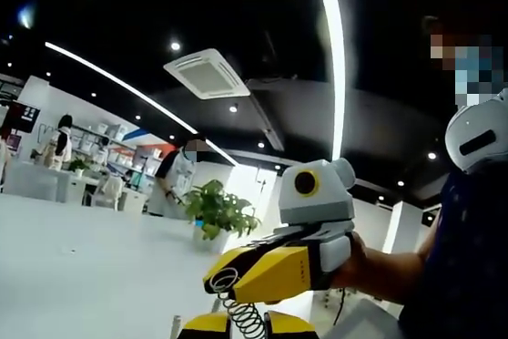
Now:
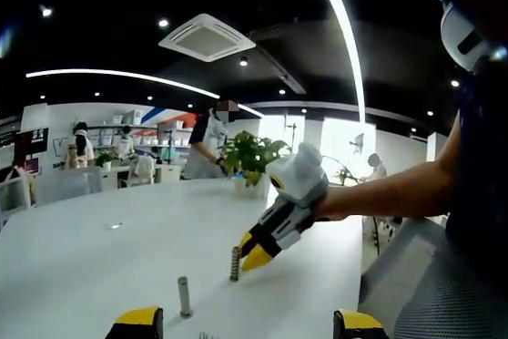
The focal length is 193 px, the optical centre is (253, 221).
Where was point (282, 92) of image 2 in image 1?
[261, 145]
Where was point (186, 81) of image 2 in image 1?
[175, 111]
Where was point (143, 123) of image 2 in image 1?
[124, 141]
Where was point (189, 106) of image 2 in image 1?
[171, 137]
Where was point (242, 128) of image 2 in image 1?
[212, 174]
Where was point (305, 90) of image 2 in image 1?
[283, 147]
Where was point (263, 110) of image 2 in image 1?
[238, 159]
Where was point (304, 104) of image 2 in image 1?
[279, 160]
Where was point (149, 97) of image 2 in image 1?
[137, 117]
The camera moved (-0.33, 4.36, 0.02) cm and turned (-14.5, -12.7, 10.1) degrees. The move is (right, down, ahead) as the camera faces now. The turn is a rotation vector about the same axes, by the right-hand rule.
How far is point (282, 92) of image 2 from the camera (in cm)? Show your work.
In image 1: (261, 145)
Lens distortion: too large to triangulate
Estimated depth ~ 443.2 cm
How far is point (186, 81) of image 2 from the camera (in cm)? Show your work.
In image 1: (175, 111)
Lens distortion: too large to triangulate
Estimated depth ~ 374.8 cm
